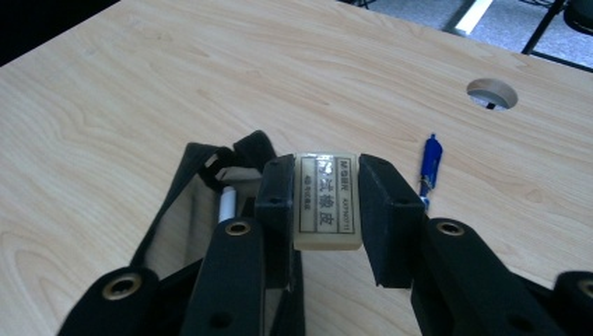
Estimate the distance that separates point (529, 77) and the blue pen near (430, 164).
Roughly 18.3 centimetres
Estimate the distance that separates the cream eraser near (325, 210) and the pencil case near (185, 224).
Roughly 19.5 centimetres
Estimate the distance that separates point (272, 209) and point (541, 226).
Roughly 26.2 centimetres
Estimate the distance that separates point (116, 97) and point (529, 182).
Roughly 43.6 centimetres
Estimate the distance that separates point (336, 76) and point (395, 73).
Roughly 6.8 centimetres
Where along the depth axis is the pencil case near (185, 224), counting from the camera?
Roughly 25.8 centimetres
